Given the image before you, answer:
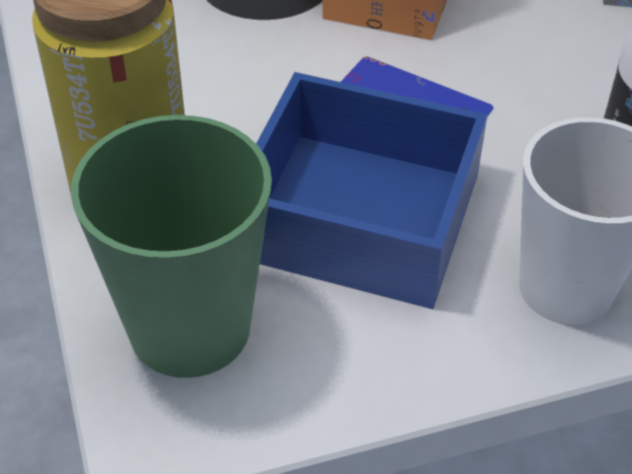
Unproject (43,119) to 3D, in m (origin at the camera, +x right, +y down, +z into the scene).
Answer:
(-0.153, -0.066, 0.626)

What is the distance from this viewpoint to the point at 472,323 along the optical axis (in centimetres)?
53.2

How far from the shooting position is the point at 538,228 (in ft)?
1.608

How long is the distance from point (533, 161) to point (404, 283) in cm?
8.5

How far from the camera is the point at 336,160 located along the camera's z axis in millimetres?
601

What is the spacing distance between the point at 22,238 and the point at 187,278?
102.6 centimetres

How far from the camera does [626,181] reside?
51.6 cm

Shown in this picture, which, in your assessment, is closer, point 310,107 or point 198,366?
point 198,366

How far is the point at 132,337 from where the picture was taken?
498mm

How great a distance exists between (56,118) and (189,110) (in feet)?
0.377

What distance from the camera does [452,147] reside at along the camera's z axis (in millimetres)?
583

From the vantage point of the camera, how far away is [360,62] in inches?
25.99

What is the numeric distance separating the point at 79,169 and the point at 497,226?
0.735 ft

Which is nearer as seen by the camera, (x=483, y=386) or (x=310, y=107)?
(x=483, y=386)

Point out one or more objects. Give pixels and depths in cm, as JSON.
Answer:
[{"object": "cup", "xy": [177, 209], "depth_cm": 51.3}]

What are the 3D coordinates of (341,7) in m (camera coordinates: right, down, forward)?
(0.015, -0.140, 0.678)

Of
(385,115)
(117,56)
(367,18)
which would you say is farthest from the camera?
(367,18)

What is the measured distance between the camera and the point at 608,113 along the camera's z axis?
56.5 cm
